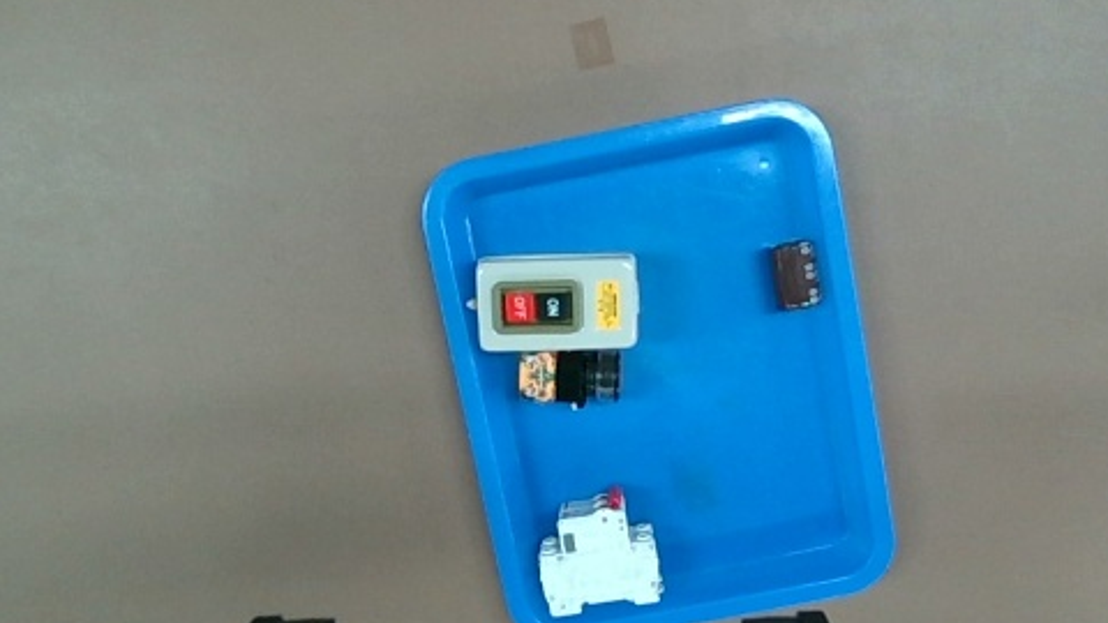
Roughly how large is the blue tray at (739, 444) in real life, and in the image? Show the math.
Real span: about 32.8 cm
Edge pixels: (616, 132), (714, 618)
Apparent span = sqrt((714 - 616)^2 + (618 - 132)^2) = 496 px
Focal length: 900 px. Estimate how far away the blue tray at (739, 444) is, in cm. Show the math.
Distance from the camera = focal length * real span / apparent span = 900 * 32.8 / 496 = 59.5 cm
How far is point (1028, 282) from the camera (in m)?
0.602
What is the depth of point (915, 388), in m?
0.613
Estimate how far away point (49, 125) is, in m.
0.591
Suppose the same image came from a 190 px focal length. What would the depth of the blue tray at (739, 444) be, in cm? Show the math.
Distance from the camera = focal length * real span / apparent span = 190 * 32.8 / 496 = 12.6 cm
